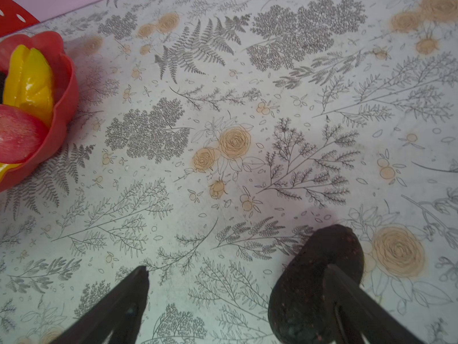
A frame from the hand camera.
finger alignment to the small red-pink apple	Left 244 millimetres; up 23 millimetres
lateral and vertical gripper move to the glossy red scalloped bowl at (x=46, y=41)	Left 284 millimetres; up 116 millimetres
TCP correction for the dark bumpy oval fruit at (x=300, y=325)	Right 44 millimetres; down 61 millimetres
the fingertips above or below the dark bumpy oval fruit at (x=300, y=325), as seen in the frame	Above
